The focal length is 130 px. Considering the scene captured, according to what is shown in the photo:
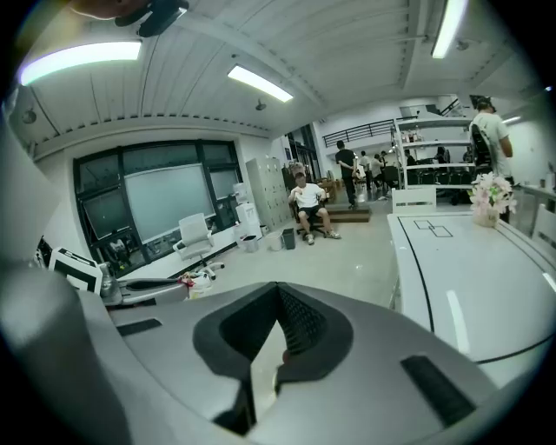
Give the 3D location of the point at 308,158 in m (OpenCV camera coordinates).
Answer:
(1.285, -2.672, 5.363)

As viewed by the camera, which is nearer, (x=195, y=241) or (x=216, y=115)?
(x=195, y=241)

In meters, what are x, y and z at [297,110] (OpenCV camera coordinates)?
(0.463, -2.795, 2.779)

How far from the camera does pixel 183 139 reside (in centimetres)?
218.5

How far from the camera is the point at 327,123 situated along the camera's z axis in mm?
4993

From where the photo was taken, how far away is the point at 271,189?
3220 millimetres

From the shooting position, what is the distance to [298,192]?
7.633 ft

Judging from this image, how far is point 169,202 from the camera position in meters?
2.11

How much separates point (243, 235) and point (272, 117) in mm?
3063

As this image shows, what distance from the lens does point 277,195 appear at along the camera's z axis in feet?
11.11

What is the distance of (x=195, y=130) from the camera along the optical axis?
206.5cm

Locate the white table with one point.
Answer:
[469, 279]

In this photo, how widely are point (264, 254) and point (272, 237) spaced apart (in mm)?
323

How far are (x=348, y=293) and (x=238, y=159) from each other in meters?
3.58

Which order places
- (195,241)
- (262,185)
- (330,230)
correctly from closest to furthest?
(195,241) → (330,230) → (262,185)

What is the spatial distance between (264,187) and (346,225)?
202.0 cm

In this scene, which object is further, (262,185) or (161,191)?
(262,185)

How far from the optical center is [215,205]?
280.3 cm
